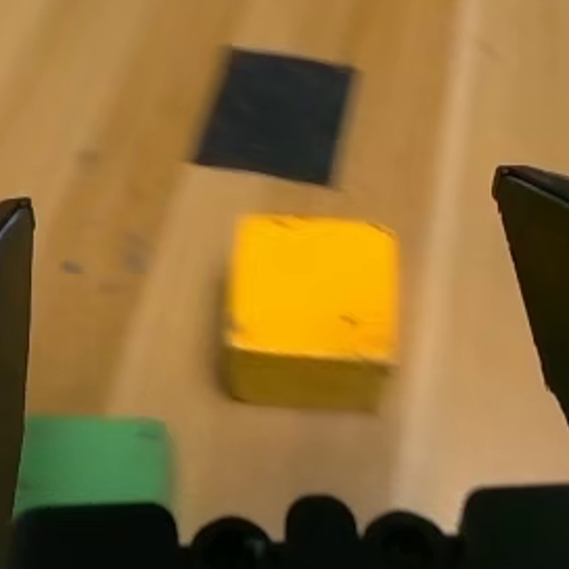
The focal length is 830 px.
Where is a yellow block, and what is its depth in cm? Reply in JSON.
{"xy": [314, 312], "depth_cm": 20.6}
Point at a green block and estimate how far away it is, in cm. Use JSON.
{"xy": [93, 469], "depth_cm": 18.7}
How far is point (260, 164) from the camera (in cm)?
27.8
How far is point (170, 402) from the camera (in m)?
0.233
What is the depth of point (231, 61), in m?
0.305
